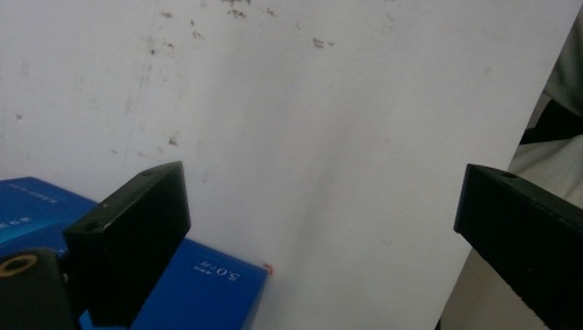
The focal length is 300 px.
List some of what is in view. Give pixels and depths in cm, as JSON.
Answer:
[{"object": "blue box", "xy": [200, 289], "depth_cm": 20.6}]

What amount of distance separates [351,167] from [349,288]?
102 mm

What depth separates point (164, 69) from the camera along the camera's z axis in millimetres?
247

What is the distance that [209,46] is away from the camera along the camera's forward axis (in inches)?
9.41

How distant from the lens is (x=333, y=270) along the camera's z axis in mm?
249

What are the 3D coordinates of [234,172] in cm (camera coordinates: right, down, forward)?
(-4.8, 0.6, 25.0)

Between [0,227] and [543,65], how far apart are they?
386 millimetres

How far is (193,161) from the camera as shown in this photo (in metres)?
0.254

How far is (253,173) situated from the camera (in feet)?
0.813

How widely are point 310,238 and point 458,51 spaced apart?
181 millimetres

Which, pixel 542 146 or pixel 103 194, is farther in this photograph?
pixel 542 146

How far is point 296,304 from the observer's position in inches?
10.14

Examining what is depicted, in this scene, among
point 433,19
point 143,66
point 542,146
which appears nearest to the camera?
point 433,19

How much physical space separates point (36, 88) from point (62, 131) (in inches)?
1.75

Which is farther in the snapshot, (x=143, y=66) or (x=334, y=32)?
(x=143, y=66)

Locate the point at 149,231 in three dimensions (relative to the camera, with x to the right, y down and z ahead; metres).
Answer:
(-0.037, 0.017, 0.077)

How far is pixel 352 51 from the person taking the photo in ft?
0.736

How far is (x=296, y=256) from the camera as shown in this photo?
0.252 metres
